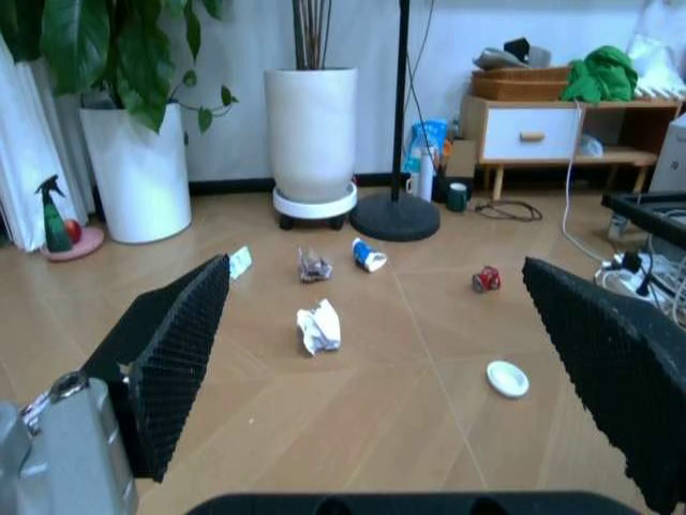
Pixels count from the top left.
Input: Is the spot at (537, 442) located more distant from the camera compared to the spot at (30, 37)? Write 1 for yes and 0 for no.
Output: 0
Input: Compute the depth of the spot at (421, 291) in camera coordinates. Roughly is fine. Don't use digits.
Output: one hundred seventeen centimetres
Input: How much more distant than the spot at (110, 45) is the spot at (430, 168)? Roughly is fine. Don't use digits.
Output: fifty-three centimetres
